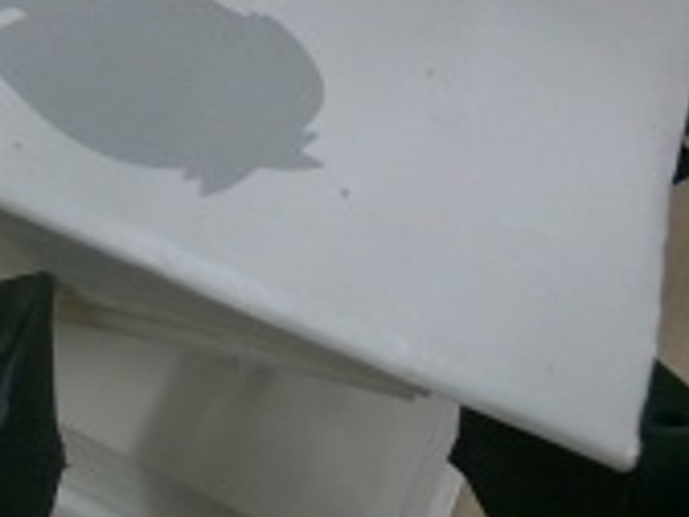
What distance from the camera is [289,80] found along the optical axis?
0.245ft

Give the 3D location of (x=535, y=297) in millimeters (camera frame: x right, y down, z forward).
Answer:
(12, 3, 64)

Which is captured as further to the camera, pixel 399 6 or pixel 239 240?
pixel 399 6

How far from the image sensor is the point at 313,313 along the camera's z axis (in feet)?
0.194

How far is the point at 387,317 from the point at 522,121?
2.6 centimetres

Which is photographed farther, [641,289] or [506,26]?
[506,26]

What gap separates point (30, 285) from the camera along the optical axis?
0.091 meters

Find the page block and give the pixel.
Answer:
[211, 469]

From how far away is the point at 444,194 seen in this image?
0.069m

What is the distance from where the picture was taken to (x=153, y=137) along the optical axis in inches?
2.63

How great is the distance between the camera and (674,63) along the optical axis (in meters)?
0.089

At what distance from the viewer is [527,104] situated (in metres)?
0.079

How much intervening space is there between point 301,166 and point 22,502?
0.040 m

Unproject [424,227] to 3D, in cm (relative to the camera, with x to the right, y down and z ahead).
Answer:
(0.5, -0.2, 6.6)

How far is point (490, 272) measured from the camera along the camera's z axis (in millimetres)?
64

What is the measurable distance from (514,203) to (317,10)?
2.7 cm
